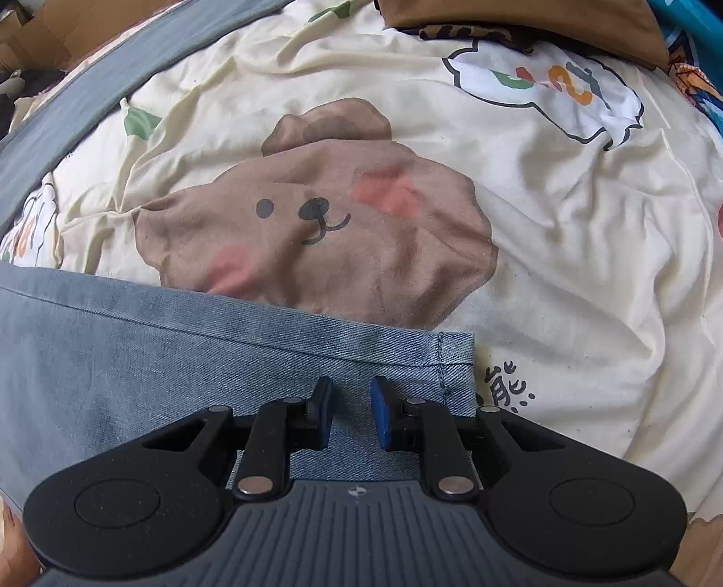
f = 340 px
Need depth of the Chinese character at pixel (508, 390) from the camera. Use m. Looks like 0.145 m.
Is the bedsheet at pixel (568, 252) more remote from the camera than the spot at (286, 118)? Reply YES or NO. NO
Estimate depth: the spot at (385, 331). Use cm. It's 13.4 cm away.
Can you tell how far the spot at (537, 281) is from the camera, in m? It's about 0.142 m away.
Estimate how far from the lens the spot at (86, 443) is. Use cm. About 13.5 cm from the camera.
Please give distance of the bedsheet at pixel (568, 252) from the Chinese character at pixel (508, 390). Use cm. Somewhere around 7.5 cm.
